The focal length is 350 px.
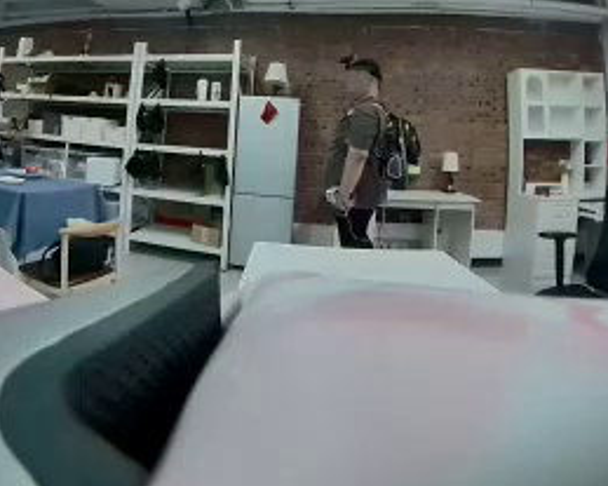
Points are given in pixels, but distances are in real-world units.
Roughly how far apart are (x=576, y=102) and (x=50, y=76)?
515.2cm

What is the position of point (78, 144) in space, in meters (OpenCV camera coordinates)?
(-2.175, -0.820, 2.930)

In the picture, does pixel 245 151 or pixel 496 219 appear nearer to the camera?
pixel 245 151

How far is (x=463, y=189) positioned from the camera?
10.851 ft

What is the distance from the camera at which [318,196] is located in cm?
339.4

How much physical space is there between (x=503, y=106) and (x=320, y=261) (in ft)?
9.68

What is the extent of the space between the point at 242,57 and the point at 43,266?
2.31m

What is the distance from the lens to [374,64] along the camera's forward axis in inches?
77.96

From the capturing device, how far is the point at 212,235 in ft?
9.76

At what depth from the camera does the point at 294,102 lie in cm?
265.6

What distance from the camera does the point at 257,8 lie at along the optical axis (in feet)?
9.07

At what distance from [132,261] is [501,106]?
3.62 metres

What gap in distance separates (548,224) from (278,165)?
224.6cm

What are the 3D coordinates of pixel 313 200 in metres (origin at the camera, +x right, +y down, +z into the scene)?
(0.093, -0.389, 3.407)

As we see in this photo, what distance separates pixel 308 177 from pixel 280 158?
0.61m

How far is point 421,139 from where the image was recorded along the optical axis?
320.9 centimetres

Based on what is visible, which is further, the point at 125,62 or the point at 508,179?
the point at 508,179

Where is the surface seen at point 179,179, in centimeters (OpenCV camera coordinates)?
(-120.8, -57.1, 331.7)

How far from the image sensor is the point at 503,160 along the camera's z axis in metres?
3.21

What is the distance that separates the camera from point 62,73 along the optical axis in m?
2.98
